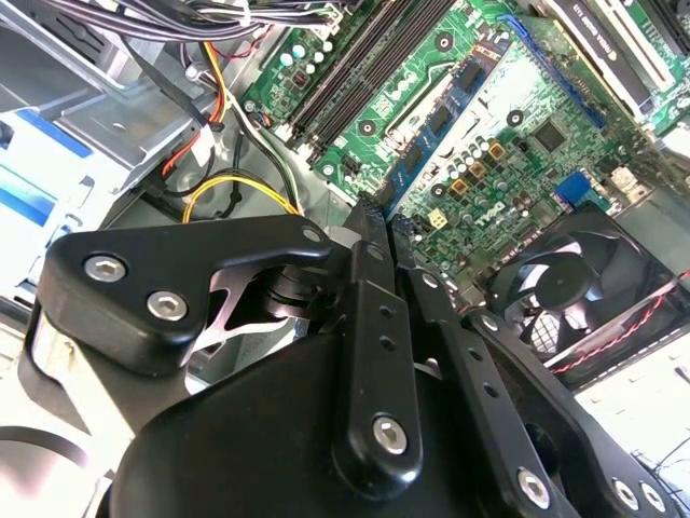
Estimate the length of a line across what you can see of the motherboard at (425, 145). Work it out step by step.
Real size: about 22.5 cm
Opposite edges: (286, 145), (654, 145)
Size in the image = 654 - 286 = 368 px
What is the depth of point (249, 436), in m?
0.062
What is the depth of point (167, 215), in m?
0.346
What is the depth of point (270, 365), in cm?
7.6
